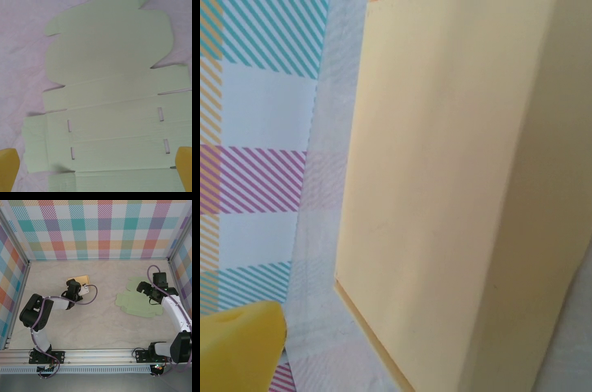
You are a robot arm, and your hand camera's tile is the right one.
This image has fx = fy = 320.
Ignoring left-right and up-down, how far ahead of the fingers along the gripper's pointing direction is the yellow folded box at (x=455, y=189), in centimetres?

2.0

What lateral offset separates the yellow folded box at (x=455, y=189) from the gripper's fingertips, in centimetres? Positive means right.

0.3

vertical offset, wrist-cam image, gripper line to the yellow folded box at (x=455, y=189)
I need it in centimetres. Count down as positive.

-3.2

